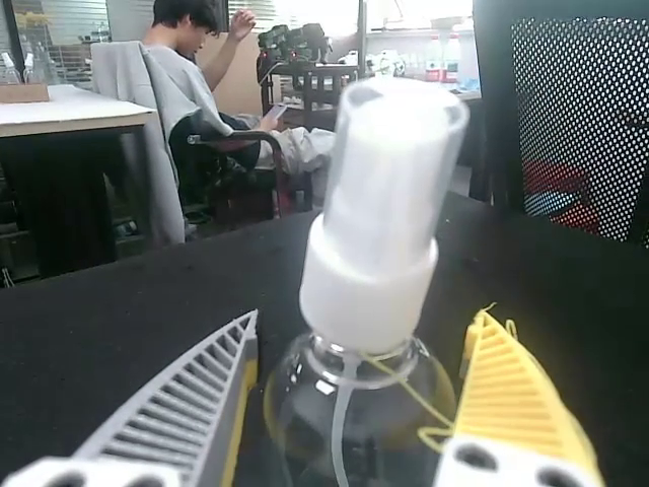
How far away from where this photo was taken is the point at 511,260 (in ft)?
1.186

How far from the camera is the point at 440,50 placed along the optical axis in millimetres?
2119

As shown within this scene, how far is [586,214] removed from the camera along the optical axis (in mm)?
414

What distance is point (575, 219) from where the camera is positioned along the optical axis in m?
0.424

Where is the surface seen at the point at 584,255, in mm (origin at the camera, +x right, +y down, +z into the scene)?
(219, 14, 373)

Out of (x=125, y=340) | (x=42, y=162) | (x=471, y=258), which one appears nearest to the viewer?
(x=125, y=340)

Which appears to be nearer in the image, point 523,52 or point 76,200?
point 523,52

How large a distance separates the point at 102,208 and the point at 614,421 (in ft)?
4.902

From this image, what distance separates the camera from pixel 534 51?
385 mm

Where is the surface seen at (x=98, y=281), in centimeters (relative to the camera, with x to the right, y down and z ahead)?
(-15.1, 3.1, 32.8)

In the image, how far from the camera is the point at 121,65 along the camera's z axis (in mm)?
1548

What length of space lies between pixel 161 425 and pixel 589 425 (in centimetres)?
20.2

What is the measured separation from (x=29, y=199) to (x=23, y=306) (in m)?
1.277

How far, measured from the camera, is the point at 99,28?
2.447 meters

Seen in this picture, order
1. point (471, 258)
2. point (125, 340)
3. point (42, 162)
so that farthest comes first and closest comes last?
point (42, 162) → point (471, 258) → point (125, 340)

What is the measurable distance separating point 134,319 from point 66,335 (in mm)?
37

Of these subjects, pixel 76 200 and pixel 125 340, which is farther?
pixel 76 200

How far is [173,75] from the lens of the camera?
5.164ft

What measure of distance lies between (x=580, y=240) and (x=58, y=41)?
2.694m

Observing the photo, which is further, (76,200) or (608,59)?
(76,200)

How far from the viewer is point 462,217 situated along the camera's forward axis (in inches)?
17.60

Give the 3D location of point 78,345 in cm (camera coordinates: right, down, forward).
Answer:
(-13.1, 6.1, 26.0)

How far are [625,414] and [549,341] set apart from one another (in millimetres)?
58
